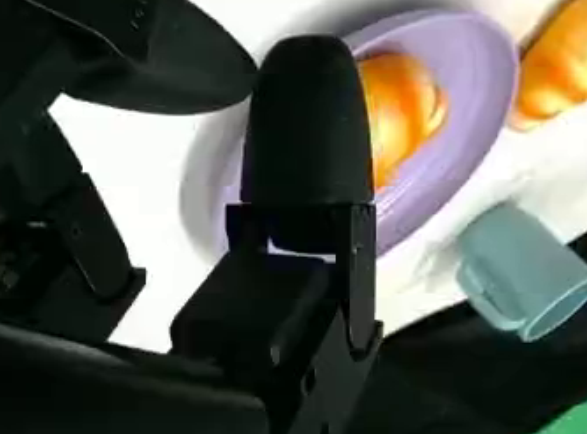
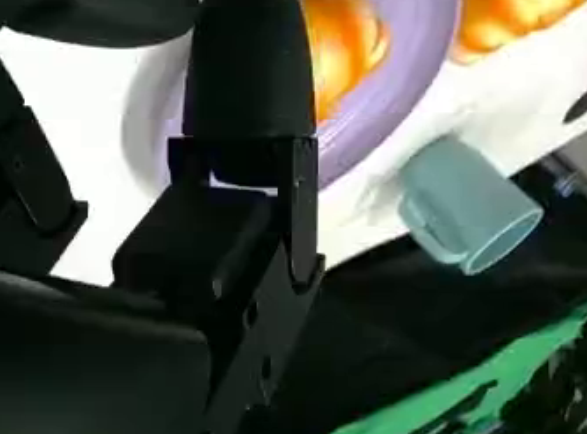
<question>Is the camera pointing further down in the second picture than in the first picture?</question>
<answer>yes</answer>
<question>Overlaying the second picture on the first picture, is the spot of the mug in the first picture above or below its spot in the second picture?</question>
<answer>below</answer>
